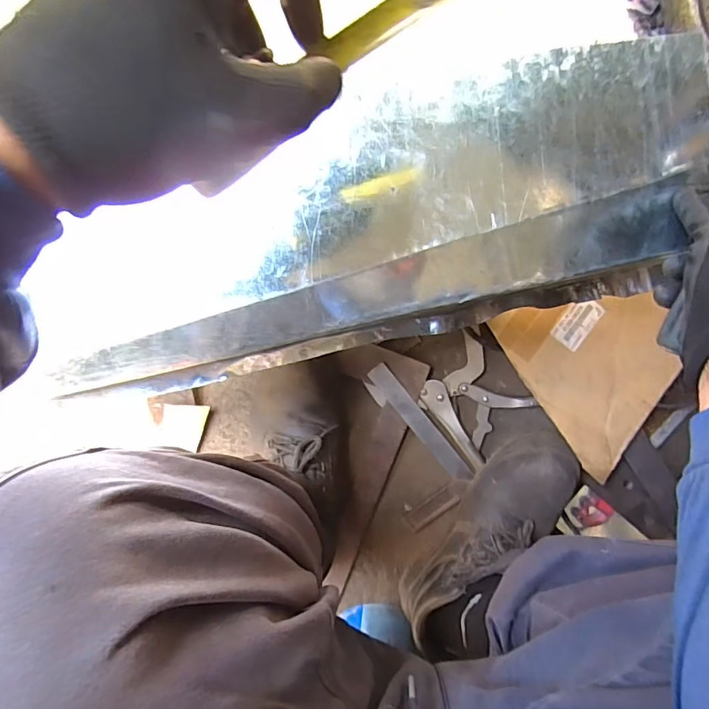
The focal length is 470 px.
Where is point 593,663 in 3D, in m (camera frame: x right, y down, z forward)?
(0.160, 0.207, 0.308)

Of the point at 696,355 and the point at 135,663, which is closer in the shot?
the point at 135,663

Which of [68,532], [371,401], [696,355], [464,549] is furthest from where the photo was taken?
[371,401]

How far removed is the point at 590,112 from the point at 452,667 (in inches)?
17.39

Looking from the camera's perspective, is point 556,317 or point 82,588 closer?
point 82,588

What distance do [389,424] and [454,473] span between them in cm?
11.2

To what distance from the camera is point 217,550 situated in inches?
7.70

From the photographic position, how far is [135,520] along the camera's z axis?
173 millimetres

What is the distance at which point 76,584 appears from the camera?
144 mm

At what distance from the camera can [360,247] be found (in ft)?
1.181

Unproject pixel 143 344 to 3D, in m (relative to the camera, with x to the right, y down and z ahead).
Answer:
(-0.169, -0.008, 0.384)

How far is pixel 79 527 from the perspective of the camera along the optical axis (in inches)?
6.23

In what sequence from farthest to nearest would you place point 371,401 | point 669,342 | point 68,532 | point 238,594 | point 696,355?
point 371,401 → point 669,342 → point 696,355 → point 238,594 → point 68,532

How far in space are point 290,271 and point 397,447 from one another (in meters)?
0.329

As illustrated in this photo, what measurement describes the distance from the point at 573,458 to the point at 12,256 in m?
0.557

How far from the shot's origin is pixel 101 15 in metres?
0.153

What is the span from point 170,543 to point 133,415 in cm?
50.1

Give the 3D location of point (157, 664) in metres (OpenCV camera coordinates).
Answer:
(-0.062, 0.097, 0.148)

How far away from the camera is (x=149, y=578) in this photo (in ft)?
0.527

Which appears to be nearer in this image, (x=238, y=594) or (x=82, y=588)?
(x=82, y=588)

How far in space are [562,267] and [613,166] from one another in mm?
76

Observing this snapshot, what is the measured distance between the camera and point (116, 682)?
0.136 meters

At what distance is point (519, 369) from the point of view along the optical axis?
0.556 meters
